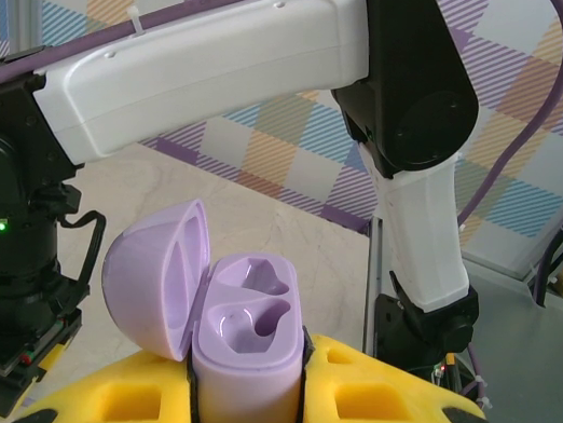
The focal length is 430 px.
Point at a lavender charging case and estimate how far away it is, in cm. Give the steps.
Location: (233, 310)
Opposite edges: (144, 218), (297, 413)
Apparent size = sqrt((297 - 144)**2 + (413 - 218)**2) = 248 px
True size ~ 4.5 cm
Depth = focal length * true size / apparent size = 430 * 4.5 / 248 = 7.8 cm
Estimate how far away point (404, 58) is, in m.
0.226
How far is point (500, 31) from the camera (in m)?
0.598
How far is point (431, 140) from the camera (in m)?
0.263
